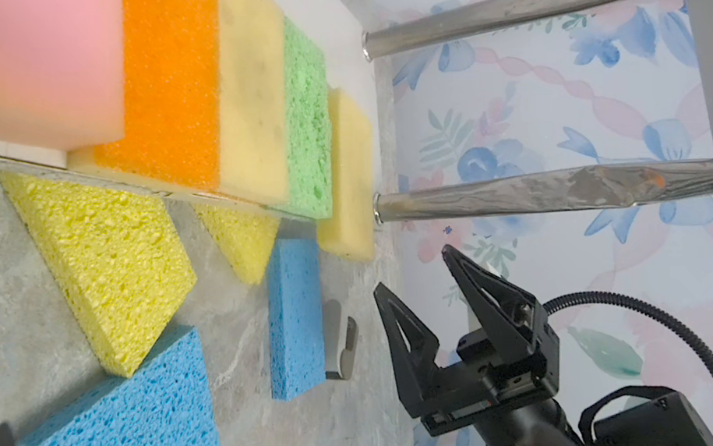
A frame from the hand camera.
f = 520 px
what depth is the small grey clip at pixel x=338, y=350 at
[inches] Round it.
20 inches.
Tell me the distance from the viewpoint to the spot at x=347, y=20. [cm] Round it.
48 centimeters.
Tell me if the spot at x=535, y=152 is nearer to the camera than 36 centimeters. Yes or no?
No.
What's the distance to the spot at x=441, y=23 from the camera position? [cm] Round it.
50 centimeters.
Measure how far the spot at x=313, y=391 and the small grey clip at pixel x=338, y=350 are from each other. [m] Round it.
0.04 meters.
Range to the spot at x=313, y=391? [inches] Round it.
20 inches.
